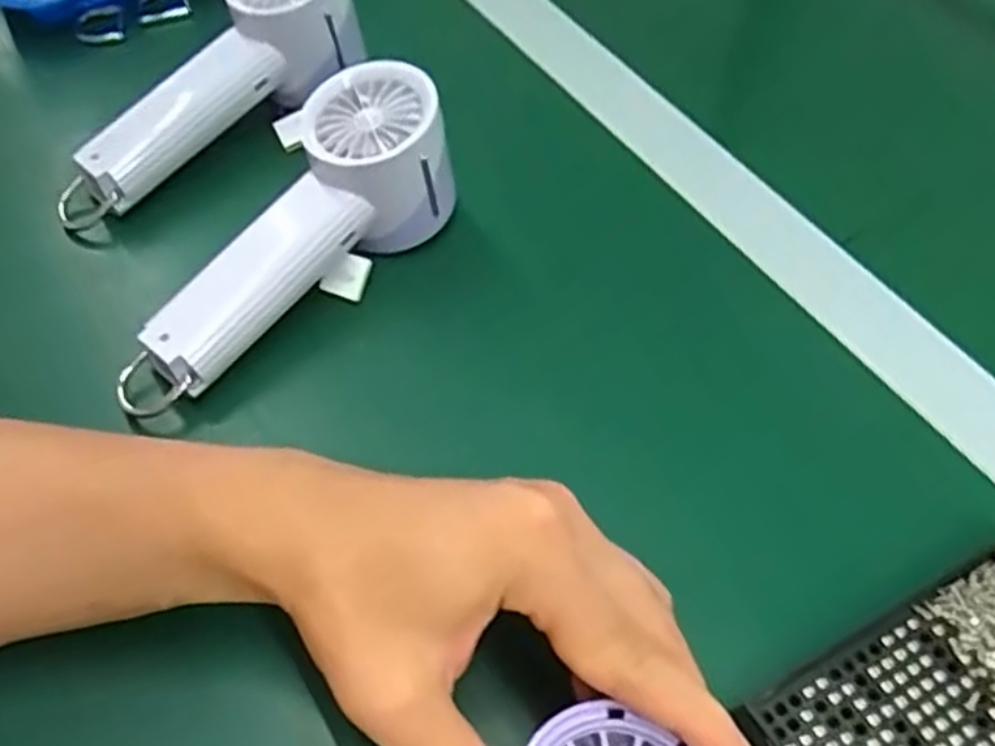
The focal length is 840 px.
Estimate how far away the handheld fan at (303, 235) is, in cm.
38.8
